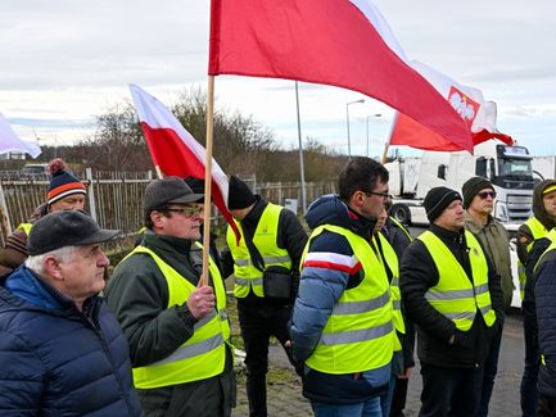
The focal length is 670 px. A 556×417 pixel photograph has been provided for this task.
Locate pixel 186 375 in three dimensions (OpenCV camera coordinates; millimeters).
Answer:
(-396, 725, 2943)

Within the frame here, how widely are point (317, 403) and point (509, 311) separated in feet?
25.4

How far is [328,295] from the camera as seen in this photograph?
3258mm

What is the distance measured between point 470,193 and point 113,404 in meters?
3.59

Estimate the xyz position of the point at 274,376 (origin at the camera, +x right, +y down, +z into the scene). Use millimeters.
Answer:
(-38, 1684, 6783)

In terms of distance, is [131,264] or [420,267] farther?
[420,267]

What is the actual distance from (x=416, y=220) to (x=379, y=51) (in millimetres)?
24469

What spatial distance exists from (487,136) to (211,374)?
428 centimetres

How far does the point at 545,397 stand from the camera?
12.8 feet

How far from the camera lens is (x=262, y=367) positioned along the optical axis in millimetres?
5059

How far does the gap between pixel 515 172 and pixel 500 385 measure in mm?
16778

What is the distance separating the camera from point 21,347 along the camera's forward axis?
2.12 m

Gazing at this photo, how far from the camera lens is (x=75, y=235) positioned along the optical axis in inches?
90.0

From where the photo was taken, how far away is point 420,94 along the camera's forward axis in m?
3.20

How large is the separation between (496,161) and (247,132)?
12.6 m

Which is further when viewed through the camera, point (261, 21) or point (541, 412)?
point (541, 412)

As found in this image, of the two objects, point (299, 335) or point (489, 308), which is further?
point (489, 308)

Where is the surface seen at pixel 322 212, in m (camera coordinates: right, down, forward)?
(0.24, 0.02, 3.56)

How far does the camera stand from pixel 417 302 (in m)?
4.13

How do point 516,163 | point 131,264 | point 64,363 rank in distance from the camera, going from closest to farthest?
point 64,363
point 131,264
point 516,163

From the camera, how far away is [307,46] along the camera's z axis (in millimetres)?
3117

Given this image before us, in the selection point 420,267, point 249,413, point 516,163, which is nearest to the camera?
point 420,267

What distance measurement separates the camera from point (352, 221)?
135 inches
